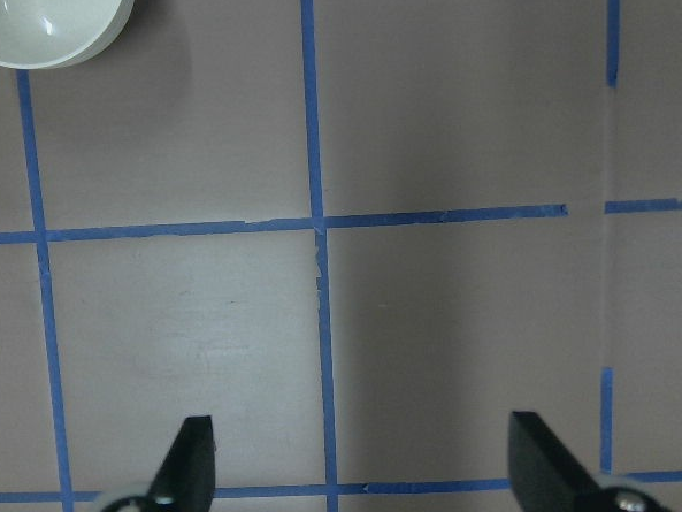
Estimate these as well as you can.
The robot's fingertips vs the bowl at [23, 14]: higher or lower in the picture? Lower
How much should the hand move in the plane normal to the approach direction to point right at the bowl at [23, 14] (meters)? Left: 0.255 meters / up: 0.208 meters
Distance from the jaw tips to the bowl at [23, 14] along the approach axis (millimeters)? 298 millimeters
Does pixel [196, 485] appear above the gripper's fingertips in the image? No
